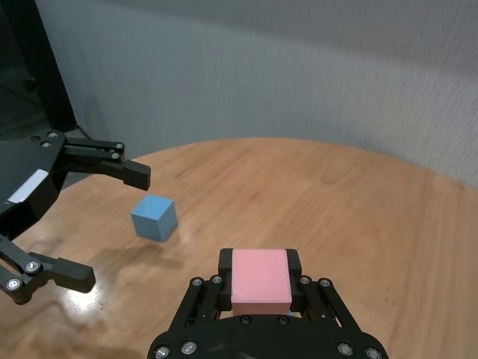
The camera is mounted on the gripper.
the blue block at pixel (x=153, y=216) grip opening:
47 mm
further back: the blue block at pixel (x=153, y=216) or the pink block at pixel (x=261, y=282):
The blue block
